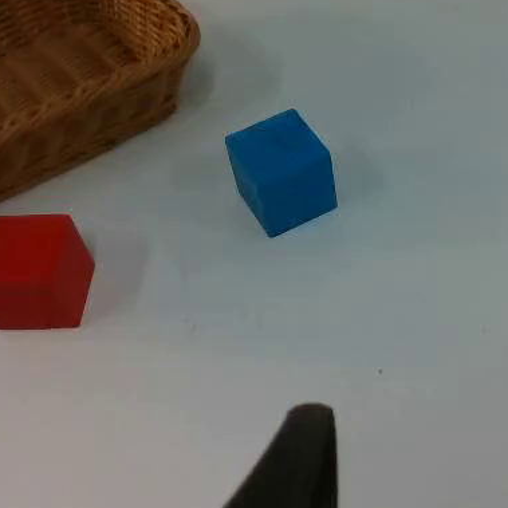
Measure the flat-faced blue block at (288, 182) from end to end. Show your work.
True span ≈ 6.7 cm
Endpoints: (261, 122), (306, 220)
Apparent span = √((306 - 261)² + (220 - 122)²) = 108 px
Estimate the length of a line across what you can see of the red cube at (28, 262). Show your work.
True span ≈ 6.5 cm
Endpoints: (28, 216), (28, 329)
Apparent span = 329 - 216 = 113 px
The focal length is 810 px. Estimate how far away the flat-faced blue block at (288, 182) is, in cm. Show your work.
Depth = focal length · true span / apparent span = 810 · 6.7 / 108 = 50.2 cm
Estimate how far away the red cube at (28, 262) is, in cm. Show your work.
Depth = focal length · true span / apparent span = 810 · 6.5 / 113 = 46.6 cm
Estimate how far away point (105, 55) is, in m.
0.627
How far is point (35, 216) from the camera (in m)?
0.471
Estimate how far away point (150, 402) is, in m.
0.444
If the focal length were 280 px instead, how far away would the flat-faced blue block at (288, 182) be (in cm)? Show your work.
Depth = focal length · true span / apparent span = 280 · 6.7 / 108 = 17.4 cm
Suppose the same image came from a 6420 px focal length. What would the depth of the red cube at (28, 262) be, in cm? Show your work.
Depth = focal length · true span / apparent span = 6420 · 6.5 / 113 = 369.3 cm
